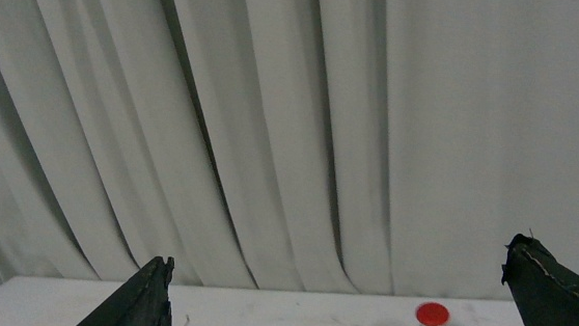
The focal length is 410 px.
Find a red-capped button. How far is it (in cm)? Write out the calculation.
Position in the image: (433, 316)
Edges: (416, 315), (449, 315)
Apparent size = 449 - 416 = 33 px
Physical size: about 3.7 cm
Distance = focal length * physical size / apparent size = 410 * 3.7 / 33 = 46.0 cm
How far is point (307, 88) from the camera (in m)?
0.497
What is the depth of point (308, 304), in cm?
64.8
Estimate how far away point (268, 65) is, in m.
0.488
